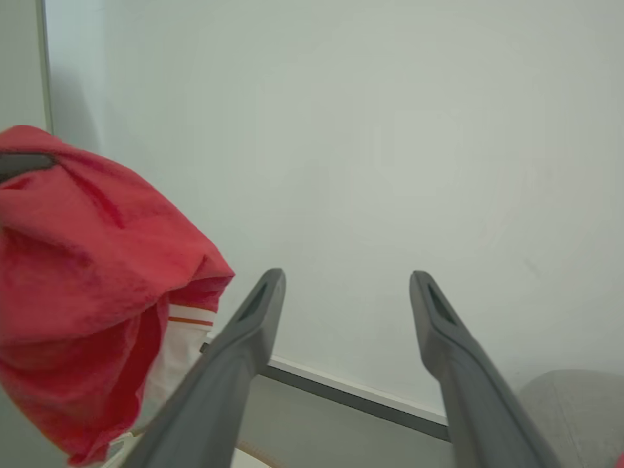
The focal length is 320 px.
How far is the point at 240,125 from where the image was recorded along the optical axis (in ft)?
2.313

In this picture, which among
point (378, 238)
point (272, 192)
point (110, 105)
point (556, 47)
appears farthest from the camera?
point (110, 105)

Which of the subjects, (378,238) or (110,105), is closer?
(378,238)

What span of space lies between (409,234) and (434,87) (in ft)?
0.848

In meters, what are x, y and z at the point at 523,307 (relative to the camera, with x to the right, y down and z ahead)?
(0.388, 0.135, 0.532)

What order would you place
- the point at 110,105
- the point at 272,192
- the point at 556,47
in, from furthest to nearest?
the point at 110,105
the point at 272,192
the point at 556,47

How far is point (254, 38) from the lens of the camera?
0.649 m

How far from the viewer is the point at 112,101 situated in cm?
84.2

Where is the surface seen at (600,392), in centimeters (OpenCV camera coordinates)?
(35.9, 19.7, 33.2)

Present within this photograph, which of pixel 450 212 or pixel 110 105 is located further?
pixel 110 105

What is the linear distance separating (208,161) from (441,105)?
506 millimetres

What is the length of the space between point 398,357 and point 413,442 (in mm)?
190

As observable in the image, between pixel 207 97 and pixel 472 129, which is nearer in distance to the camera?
pixel 472 129

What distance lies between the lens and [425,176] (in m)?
0.565

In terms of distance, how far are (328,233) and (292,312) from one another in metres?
0.223

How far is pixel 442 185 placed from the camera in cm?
55.5

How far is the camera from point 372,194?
24.17 inches

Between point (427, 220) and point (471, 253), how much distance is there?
103mm

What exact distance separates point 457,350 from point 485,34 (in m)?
0.585

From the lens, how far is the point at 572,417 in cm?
31.4

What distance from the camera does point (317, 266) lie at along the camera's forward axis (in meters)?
0.702

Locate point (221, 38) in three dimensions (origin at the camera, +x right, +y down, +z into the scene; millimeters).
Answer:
(-177, -386, 677)

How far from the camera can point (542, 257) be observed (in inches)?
19.82
